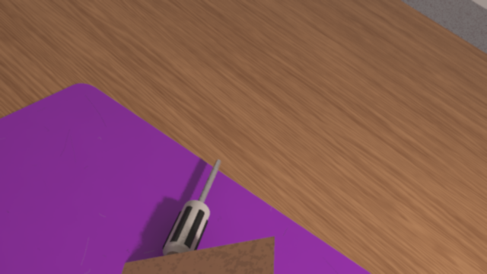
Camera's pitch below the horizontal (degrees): 35
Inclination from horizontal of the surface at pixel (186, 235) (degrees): 8
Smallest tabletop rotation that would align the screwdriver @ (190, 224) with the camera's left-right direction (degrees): 77
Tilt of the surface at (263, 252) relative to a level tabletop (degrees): 39
